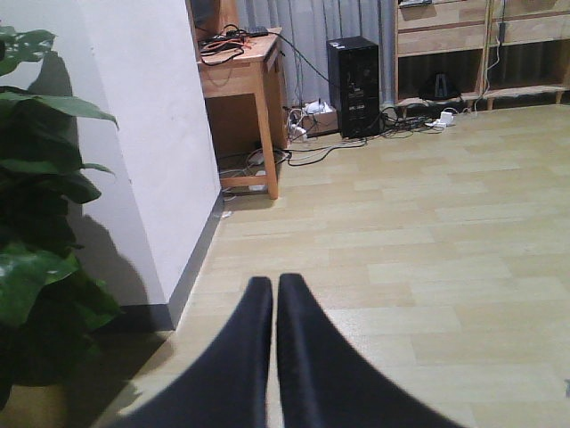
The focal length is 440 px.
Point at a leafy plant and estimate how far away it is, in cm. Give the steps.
Position in the image: (35, 222)
Edge pixels: (60, 96), (60, 381)
Size in pixels = 381 - 96 = 285 px
Physical size ≈ 60.7 cm
Depth = focal length × physical size / size in pixels = 440 × 60.7 / 285 = 93.7 cm
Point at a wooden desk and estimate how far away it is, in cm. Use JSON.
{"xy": [240, 81], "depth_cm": 207.4}
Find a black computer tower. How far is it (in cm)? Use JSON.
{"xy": [355, 85], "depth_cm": 283.9}
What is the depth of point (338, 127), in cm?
308.6
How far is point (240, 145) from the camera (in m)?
3.023
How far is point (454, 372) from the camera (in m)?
1.208
